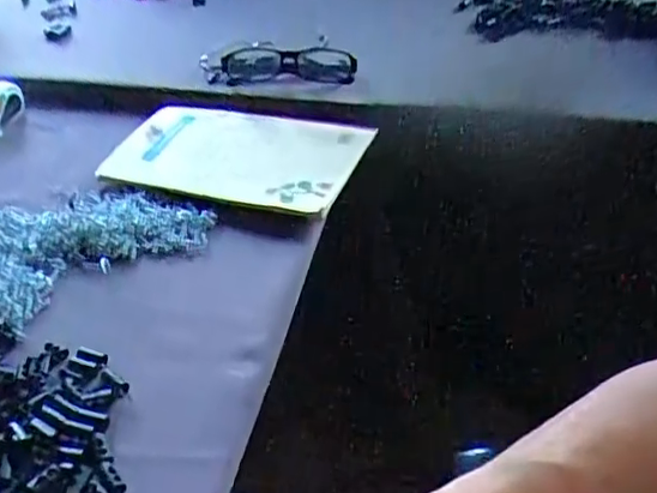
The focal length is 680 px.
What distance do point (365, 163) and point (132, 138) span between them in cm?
21.1

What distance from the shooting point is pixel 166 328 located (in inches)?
17.48

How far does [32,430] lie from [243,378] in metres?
0.123

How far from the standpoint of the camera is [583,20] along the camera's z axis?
77.1 centimetres

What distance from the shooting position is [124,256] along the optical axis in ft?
1.626

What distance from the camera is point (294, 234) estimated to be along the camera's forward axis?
51.8 cm

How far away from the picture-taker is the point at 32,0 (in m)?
0.932

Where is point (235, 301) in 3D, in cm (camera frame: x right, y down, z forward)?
(-6.5, 3.8, 46.8)

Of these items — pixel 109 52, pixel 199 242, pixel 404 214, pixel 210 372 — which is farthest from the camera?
pixel 109 52

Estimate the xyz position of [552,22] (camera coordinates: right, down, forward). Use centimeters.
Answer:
(24.3, -24.5, 76.4)

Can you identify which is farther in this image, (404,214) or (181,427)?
(404,214)

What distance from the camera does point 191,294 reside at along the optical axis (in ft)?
1.527

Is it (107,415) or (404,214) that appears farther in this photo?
(404,214)

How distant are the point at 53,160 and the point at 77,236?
141 millimetres

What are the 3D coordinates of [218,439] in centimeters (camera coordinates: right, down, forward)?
(-6.1, 10.7, 37.0)

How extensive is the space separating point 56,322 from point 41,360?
3.5 cm

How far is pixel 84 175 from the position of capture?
1.894 feet

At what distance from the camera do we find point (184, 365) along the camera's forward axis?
1.376 ft

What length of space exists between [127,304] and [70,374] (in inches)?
2.75

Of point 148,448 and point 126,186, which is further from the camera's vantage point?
point 126,186

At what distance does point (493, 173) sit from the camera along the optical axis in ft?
2.036

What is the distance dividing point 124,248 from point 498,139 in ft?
1.095

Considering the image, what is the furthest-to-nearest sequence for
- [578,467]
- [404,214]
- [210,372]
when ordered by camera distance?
[404,214], [210,372], [578,467]
